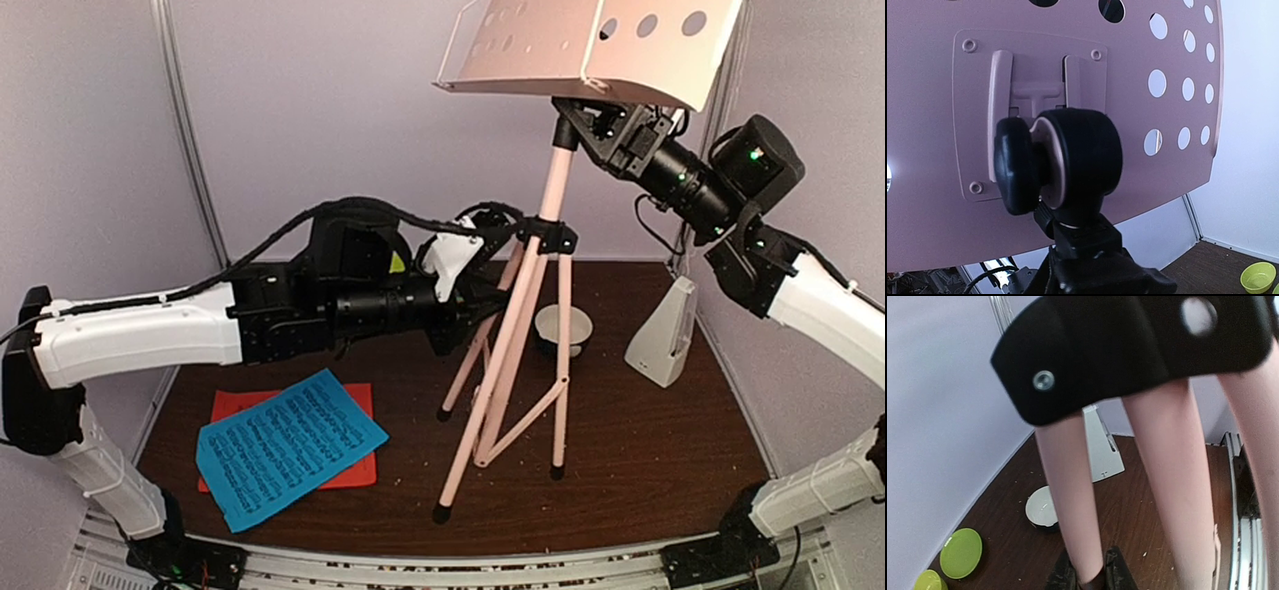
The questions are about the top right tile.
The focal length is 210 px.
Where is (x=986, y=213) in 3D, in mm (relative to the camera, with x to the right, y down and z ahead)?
(-47, 32, 88)

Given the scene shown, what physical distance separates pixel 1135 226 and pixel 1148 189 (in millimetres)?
756

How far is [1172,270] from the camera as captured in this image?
2.317 ft

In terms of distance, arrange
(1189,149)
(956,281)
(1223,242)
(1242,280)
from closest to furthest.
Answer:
(1189,149)
(1242,280)
(1223,242)
(956,281)

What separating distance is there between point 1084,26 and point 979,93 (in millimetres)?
55

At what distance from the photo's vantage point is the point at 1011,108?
82mm

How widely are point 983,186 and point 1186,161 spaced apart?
6.01 inches

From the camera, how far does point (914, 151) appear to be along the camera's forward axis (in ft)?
0.206

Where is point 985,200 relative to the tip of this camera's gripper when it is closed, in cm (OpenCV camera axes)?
(-4.8, -2.9, -0.7)

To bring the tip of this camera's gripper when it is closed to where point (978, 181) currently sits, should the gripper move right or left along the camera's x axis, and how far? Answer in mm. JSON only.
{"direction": "left", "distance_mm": 49}

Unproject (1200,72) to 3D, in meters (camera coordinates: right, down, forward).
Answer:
(0.089, -0.057, 0.139)

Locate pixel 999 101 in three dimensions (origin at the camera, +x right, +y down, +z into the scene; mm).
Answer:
(-34, -18, 77)

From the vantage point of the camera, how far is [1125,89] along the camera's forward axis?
10.8cm

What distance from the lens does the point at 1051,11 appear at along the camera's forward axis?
76 millimetres

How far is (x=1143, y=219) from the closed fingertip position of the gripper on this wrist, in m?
0.818

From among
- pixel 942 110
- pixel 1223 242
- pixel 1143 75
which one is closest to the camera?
pixel 942 110

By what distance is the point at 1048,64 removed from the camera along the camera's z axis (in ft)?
0.274

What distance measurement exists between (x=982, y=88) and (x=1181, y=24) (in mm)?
128

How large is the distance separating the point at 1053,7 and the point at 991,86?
44 millimetres

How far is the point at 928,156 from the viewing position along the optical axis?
66 mm

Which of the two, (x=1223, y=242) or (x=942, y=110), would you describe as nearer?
(x=942, y=110)

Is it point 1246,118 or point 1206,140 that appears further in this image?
point 1246,118

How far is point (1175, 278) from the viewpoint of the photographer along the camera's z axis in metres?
0.646

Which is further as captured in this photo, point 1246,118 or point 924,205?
point 1246,118

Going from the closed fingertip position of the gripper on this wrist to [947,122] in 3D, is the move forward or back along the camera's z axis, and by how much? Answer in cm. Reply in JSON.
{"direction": "back", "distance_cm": 2.4}

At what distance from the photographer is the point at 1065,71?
8.8 centimetres

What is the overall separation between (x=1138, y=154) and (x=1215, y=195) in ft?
2.517
